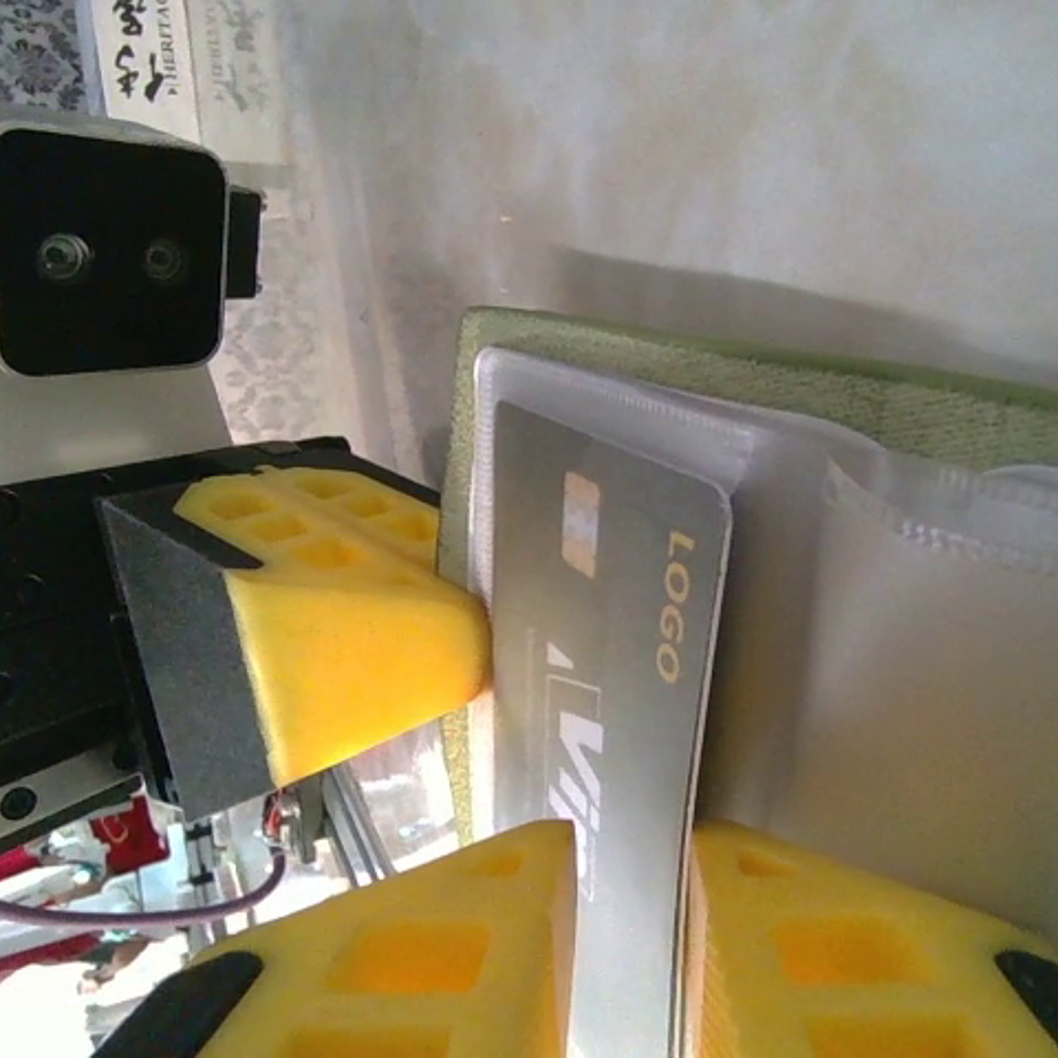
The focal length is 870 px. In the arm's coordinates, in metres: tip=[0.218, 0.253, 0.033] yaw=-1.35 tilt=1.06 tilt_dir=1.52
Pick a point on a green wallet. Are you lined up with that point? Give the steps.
Green wallet: pixel (911, 417)
Where the gripper would land, going straight down: (748, 825)
Gap right in the image ≈ 0.017 m
Gap up in the image ≈ 0.048 m
Image right, in the arm's axes = (cos(yaw), sin(yaw)) = (cos(-1.35), sin(-1.35)) = (0.219, -0.976)
Image up, in the arm's axes = (-sin(yaw), cos(yaw)) = (0.976, 0.219)
Move = gap right × image right + gap up × image up = 0.017 × (0.219, -0.976) + 0.048 × (0.976, 0.219) = (0.051, -0.006) m
Target = tip + move = (0.218, 0.253) + (0.051, -0.006) = (0.269, 0.247) m
Distance to move = √(0.051² + (-0.006)²) = 0.051 m
Lined up (within 0.02 m)? 0.051 ≥ 0.02, so no
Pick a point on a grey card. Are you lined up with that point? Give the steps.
Grey card: pixel (605, 640)
Where the gripper would land, going straight down: (748, 825)
Gap right in the image ≈ -0.019 m
Gap up in the image ≈ 0.019 m
Image right, in the arm's axes = (cos(yaw), sin(yaw)) = (cos(-1.35), sin(-1.35)) = (0.219, -0.976)
Image up, in the arm's axes = (-sin(yaw), cos(yaw)) = (0.976, 0.219)
Move = gap right × image right + gap up × image up = -0.019 × (0.219, -0.976) + 0.019 × (0.976, 0.219) = (0.014, 0.023) m
Target = tip + move = (0.218, 0.253) + (0.014, 0.023) = (0.232, 0.276) m
Distance to move = √(0.014² + 0.023²) = 0.027 m
Lined up (within 0.02 m)? 0.027 ≥ 0.02, so no
